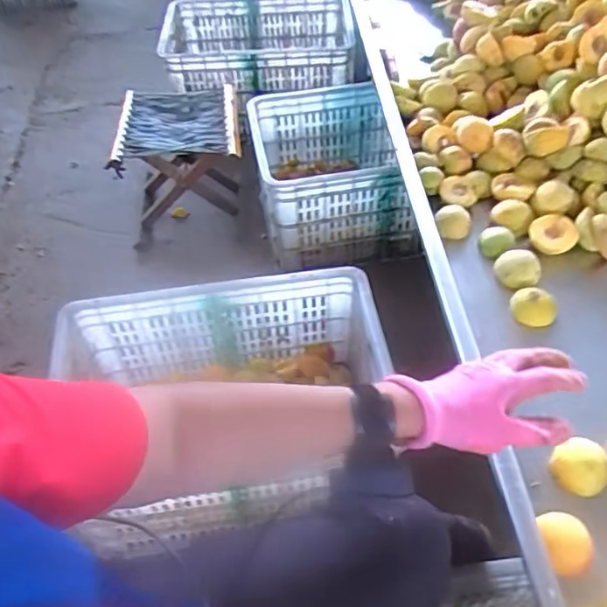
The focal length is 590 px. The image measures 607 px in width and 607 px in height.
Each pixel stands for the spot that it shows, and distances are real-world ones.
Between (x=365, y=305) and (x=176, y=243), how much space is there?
2.285 ft

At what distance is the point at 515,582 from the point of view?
2.430ft

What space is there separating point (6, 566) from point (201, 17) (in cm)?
194.7

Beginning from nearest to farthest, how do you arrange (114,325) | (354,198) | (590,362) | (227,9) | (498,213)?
1. (590,362)
2. (498,213)
3. (114,325)
4. (354,198)
5. (227,9)

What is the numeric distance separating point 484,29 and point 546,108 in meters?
0.231

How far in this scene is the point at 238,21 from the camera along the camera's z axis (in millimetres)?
1902

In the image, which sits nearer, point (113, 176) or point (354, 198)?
point (354, 198)

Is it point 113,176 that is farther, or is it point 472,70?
point 113,176

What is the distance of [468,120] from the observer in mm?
1014

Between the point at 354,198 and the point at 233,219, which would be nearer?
the point at 354,198

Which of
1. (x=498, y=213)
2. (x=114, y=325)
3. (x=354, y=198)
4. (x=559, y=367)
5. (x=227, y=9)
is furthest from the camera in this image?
(x=227, y=9)

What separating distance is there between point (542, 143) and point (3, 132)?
1.712 m

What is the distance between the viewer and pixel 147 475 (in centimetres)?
43.8

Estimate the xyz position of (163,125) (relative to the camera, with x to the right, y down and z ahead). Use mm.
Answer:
(-345, -439, 1451)

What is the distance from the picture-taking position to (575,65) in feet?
3.534

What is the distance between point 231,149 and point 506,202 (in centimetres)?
66.0

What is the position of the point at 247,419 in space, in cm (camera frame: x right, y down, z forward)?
(-4.6, 9.5, 47.9)

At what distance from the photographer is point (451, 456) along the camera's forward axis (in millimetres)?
1166

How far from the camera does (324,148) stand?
157.1 centimetres

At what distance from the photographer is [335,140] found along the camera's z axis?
5.081 ft

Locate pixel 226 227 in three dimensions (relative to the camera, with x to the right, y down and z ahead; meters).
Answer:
(-0.211, -0.208, 1.614)

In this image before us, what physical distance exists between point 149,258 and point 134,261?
3.8 cm

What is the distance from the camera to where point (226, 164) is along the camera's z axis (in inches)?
64.53
